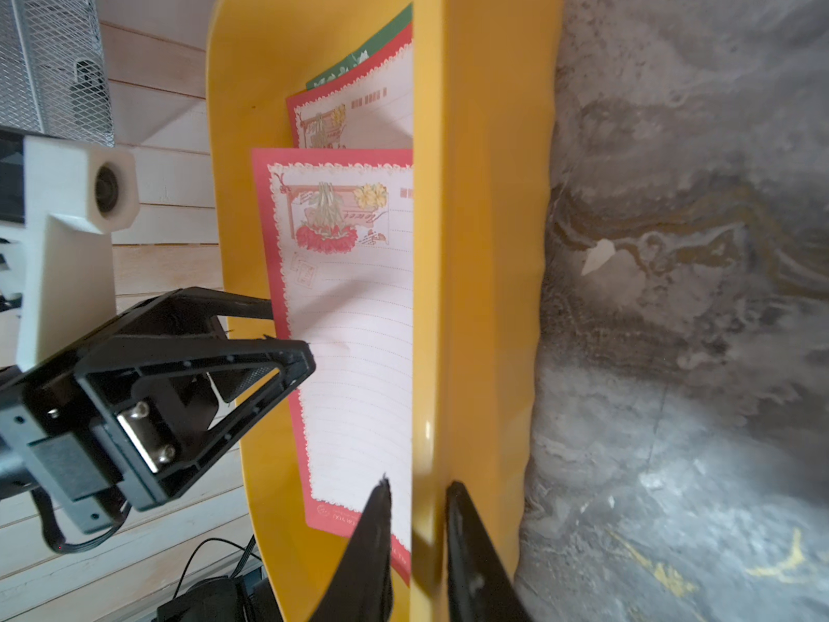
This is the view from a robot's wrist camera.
how do i move the hand so it points straight at the paper at (334,199), left/right and up/down
A: right: 39 mm, up: 58 mm
B: right: 39 mm, down: 58 mm
C: left: 39 mm, down: 58 mm
D: left: 39 mm, up: 58 mm
-> D
Going 170 mm along the direction the fingers point: short of the paper at (334,199) still?
A: Yes
B: No
-> B
